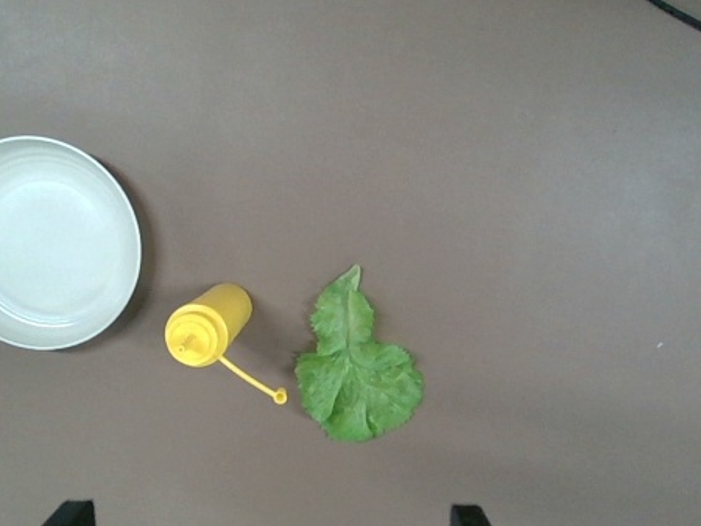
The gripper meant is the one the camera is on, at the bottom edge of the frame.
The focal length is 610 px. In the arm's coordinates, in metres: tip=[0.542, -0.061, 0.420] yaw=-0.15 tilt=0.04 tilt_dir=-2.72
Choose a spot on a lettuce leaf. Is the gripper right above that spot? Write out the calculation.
Lettuce leaf: at (355, 369)
Going straight down, the gripper lands at: (319, 302)
Error right in the picture ≈ 0.035 m
Error up in the picture ≈ -0.064 m
Picture right, in the arm's axes = (cos(yaw), sin(yaw)) = (cos(-0.15), sin(-0.15)) = (0.989, -0.149)
Picture up, in the arm's axes = (-sin(yaw), cos(yaw)) = (0.149, 0.989)
Move = error right * picture right + error up * picture up = 0.035 * (0.989, -0.149) + (-0.064) * (0.149, 0.989) = (0.025, -0.069) m
Goal = tip + move = (0.542, -0.061) + (0.025, -0.069) = (0.567, -0.130) m
Distance to move = sqrt(0.025^2 + (-0.069)^2) = 0.073 m
Lined up (within 0.02 m)? 0.073 >= 0.02, so no
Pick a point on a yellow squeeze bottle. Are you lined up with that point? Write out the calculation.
Yellow squeeze bottle: at (206, 327)
Going straight down, the gripper lands at: (319, 302)
Error right in the picture ≈ -0.077 m
Error up in the picture ≈ 0.002 m
Picture right, in the arm's axes = (cos(yaw), sin(yaw)) = (cos(-0.15), sin(-0.15)) = (0.989, -0.149)
Picture up, in the arm's axes = (-sin(yaw), cos(yaw)) = (0.149, 0.989)
Move = error right * picture right + error up * picture up = -0.077 * (0.989, -0.149) + 0.002 * (0.149, 0.989) = (-0.076, 0.013) m
Goal = tip + move = (0.542, -0.061) + (-0.076, 0.013) = (0.466, -0.048) m
Distance to move = sqrt((-0.076)^2 + 0.013^2) = 0.077 m
Lined up (within 0.02 m)? 0.077 >= 0.02, so no
